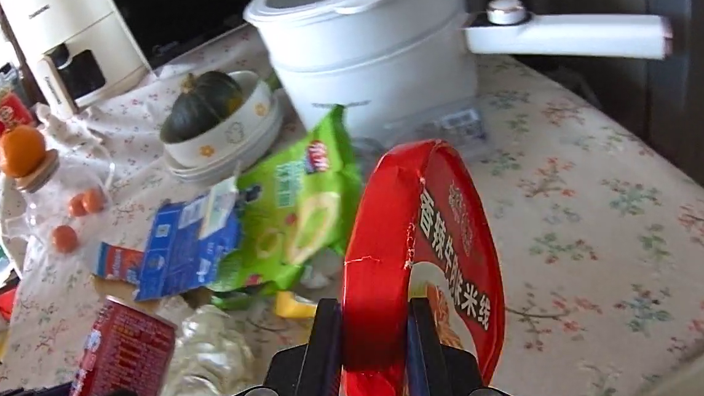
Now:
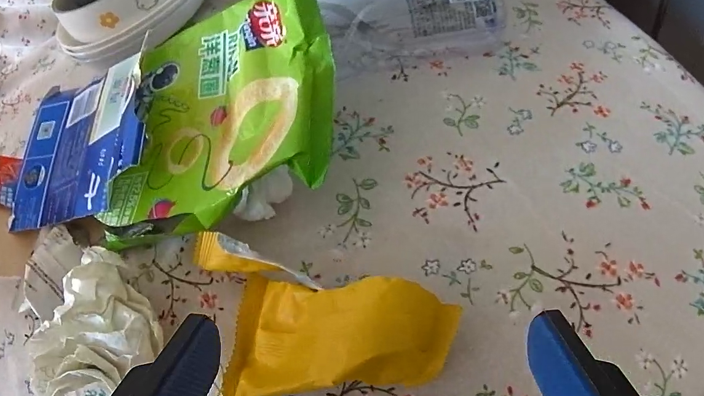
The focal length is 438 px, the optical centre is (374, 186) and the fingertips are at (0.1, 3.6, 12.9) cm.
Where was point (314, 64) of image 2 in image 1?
[348, 183]
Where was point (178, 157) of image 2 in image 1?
[264, 246]
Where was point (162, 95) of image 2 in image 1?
[251, 206]
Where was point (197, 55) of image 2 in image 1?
[274, 178]
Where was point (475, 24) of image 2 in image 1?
[466, 141]
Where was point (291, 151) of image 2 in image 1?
[333, 238]
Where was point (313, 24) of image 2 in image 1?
[347, 156]
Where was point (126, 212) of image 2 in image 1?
[228, 282]
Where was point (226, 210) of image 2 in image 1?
[295, 278]
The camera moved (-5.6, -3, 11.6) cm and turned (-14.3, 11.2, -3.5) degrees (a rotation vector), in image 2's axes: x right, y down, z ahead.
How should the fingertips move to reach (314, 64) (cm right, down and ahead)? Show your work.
In image 1: (348, 183)
Lens distortion: small
Without the rotation = (348, 183) rotated by (14.3, -11.2, 3.5) degrees = (261, 64)
Disparity in x = 261 − 314 = -53 px
Pixels from centre = 261 − 374 = -113 px
Depth = (focal length × move right − pixels from centre × move ahead) / disparity = (438 × (-5.6) − (-113) × 11.6) / (-53) = (-2452.8 − (-1310.8)) / (-53) = -1142 / (-53) = 21.5 cm
Right of the camera ≈ -3.1 cm
Down from the camera ≈ -6.2 cm
From the fingertips = (right, down, depth) − fingertips = (-3.1, -6.2, 21.5) − (0.1, 3.6, 12.9) = (-3.2, -9.8, 8.6) cm
If I closed now, would that point be between the fingertips? no
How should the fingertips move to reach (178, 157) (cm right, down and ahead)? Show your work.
In image 1: (264, 246)
Lens distortion: too large to triangulate
Depth by eye ≈ 23.1 cm
Right of the camera ≈ -11.1 cm
Down from the camera ≈ -1.7 cm
From the fingertips = (right, down, depth) − fingertips = (-11.1, -1.7, 23.1) − (0.1, 3.6, 12.9) = (-11.2, -5.3, 10.2) cm
If I closed now, would that point be between the fingertips? no
